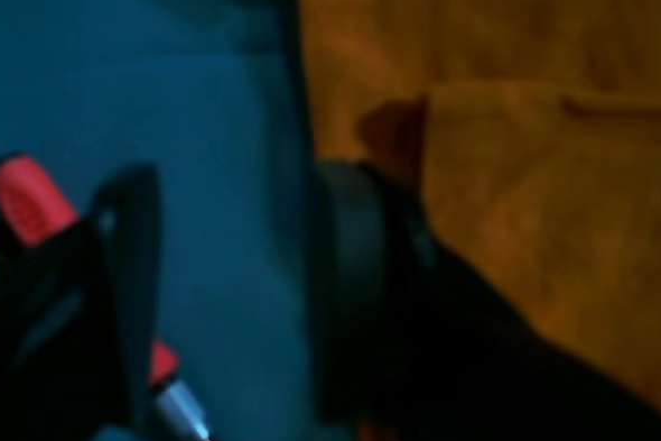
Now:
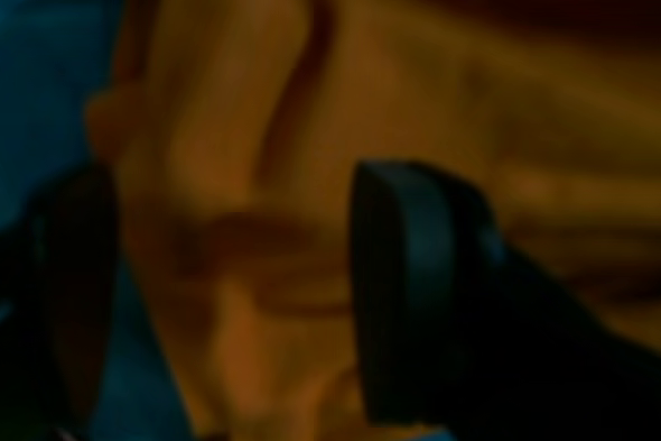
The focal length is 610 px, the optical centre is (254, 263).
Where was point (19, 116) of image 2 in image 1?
[233, 152]
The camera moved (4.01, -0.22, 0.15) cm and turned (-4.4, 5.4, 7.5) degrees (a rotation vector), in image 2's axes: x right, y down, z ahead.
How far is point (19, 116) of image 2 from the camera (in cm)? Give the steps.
In image 1: (233, 152)
Lens distortion: small
With the camera's turn undone = (233, 152) rotated by (4.4, -5.4, -7.5) degrees = (156, 109)
Shift in x = 156 - 19 = 137 px
Pixels from centre = 156 - 254 = -98 px
Depth = (focal length * move right - pixels from centre * move ahead) / shift = (610 * 4.01 - (-98) * 0.15) / 137 = (2446.1 - (-14.7)) / 137 = 2460.8 / 137 = 18.0 cm
